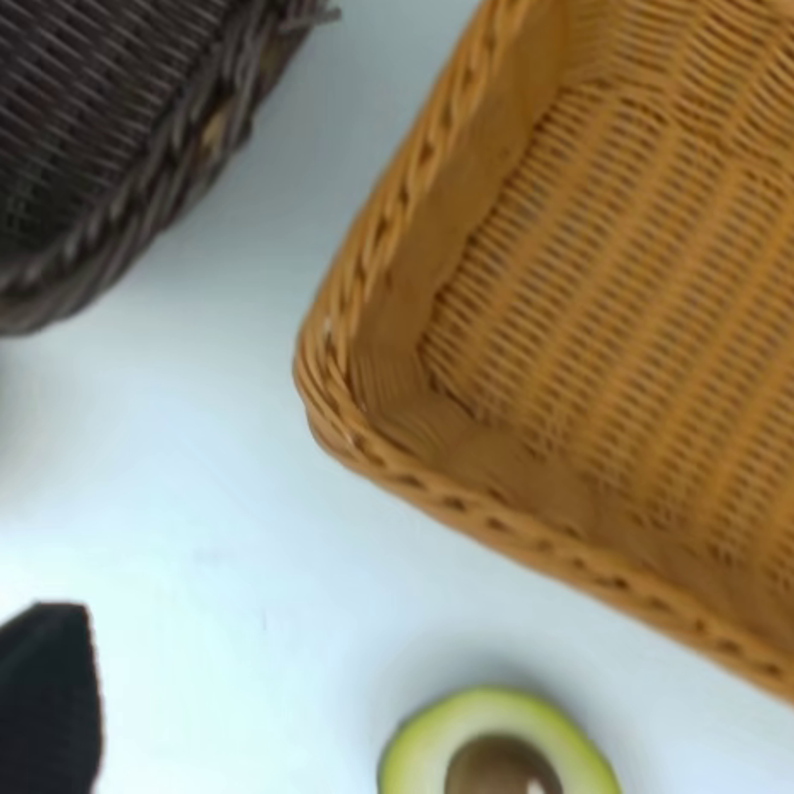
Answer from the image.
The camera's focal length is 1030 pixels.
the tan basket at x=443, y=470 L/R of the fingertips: left
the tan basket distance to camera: 28.3 centimetres
